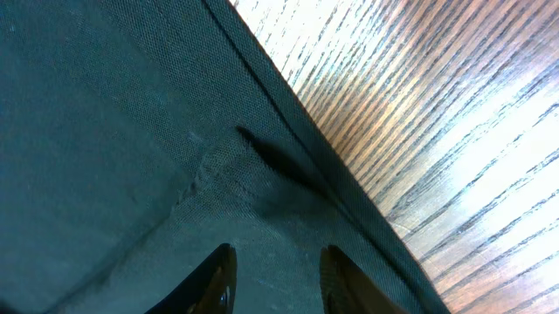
<question>How far away along the pointing direction is the dark fabric at x=169, y=160 from the gripper fingertips?
[A] 2.6 centimetres [B] 17.9 centimetres [C] 5.0 centimetres [D] 9.5 centimetres</question>
<answer>C</answer>
<question>Compared with the jaws, is the dark fabric at x=169, y=160 on the left or the right?
[A] right [B] left</question>
<answer>B</answer>
<question>Work out whether, in its camera frame, the gripper shifts up or down to point straight at the dark fabric at x=169, y=160.
[A] up [B] down</question>
<answer>A</answer>
